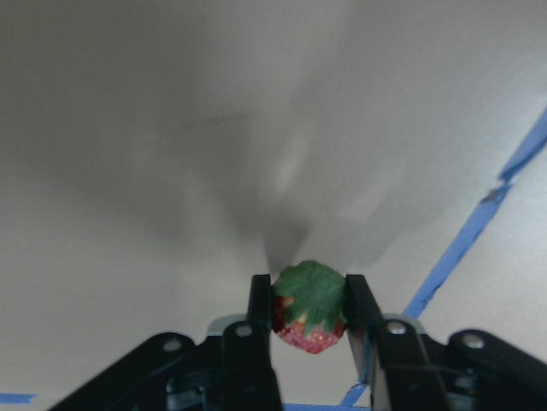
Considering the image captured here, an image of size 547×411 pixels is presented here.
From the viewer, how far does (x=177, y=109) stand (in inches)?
4.74

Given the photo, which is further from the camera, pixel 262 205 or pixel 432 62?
pixel 262 205

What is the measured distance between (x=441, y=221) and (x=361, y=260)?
36 millimetres

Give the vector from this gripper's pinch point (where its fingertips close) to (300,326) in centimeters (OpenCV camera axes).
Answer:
(-0.5, 0.3, -2.3)

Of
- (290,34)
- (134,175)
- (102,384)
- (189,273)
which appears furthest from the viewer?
(189,273)

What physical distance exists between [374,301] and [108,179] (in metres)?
0.097

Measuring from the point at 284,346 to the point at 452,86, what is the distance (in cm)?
14.2

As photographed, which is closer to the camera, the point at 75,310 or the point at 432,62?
the point at 432,62

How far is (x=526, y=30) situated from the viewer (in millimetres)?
116

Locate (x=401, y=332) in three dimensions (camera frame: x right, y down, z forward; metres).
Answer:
(0.033, 0.035, 0.109)

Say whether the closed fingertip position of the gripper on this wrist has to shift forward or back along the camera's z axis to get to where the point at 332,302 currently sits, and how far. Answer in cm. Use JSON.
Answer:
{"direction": "back", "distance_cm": 2.0}

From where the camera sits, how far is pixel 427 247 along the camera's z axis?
168 millimetres

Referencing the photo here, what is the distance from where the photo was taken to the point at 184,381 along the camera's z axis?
3.97 inches

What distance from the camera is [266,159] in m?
0.134

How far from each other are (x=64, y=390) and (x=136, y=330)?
6.4 centimetres

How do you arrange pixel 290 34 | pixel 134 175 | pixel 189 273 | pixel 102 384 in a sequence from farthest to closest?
1. pixel 189 273
2. pixel 134 175
3. pixel 290 34
4. pixel 102 384

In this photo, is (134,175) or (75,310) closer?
(134,175)

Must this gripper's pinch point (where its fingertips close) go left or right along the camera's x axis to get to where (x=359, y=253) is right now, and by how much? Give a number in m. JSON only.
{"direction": "right", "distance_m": 0.021}

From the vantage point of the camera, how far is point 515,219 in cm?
16.4

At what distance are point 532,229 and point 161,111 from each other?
15.6cm

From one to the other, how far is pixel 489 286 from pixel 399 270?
50mm

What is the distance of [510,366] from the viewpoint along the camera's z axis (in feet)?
0.312

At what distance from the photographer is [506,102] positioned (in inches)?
5.13

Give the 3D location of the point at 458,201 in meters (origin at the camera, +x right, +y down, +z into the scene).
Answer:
(0.069, -0.001, 0.154)

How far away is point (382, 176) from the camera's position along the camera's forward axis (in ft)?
0.470

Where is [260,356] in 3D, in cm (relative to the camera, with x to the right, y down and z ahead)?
(-0.5, 3.7, 9.8)

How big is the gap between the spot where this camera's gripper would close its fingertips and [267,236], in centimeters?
3.1
